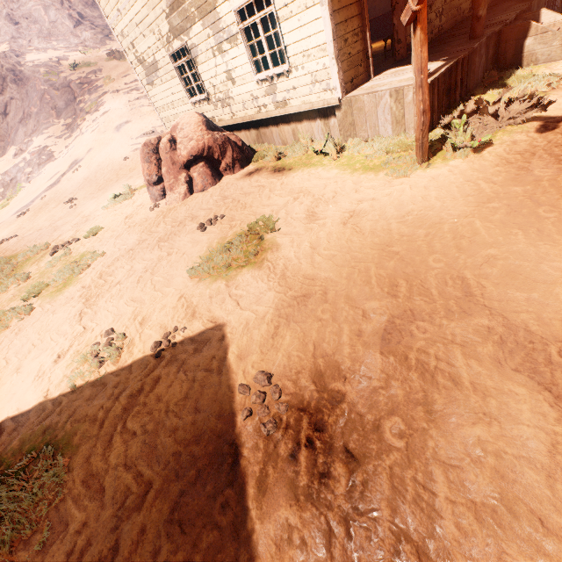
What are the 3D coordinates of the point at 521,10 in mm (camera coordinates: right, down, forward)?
(6210, -6982, 7266)

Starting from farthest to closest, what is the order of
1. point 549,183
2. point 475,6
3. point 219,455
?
point 475,6, point 549,183, point 219,455

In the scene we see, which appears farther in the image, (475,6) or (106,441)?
(475,6)

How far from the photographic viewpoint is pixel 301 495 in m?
2.00

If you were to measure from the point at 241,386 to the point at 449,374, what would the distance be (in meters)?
1.83

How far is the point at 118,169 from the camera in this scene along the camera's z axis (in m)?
15.5

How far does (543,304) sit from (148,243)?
679cm

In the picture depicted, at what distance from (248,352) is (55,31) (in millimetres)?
48933

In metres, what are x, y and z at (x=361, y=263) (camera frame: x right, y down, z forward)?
(1.03, -0.22, 3.59)

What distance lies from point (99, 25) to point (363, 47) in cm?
4380

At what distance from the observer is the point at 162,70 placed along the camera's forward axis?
10.5m

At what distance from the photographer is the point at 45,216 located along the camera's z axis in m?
12.9

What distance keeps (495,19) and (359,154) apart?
5.76m

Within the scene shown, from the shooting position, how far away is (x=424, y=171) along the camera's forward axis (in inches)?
189

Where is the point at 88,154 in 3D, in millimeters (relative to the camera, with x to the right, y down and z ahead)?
(-12679, -8347, 18484)

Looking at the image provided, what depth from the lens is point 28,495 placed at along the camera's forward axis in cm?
257

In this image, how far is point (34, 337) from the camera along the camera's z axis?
16.3 feet

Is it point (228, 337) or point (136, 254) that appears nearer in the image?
point (228, 337)

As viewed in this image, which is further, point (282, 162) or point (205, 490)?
point (282, 162)

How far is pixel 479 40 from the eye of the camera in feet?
20.4

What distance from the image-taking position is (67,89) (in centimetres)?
2553

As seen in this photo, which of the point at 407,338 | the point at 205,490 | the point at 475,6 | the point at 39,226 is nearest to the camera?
the point at 205,490

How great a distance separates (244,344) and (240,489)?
1389 millimetres
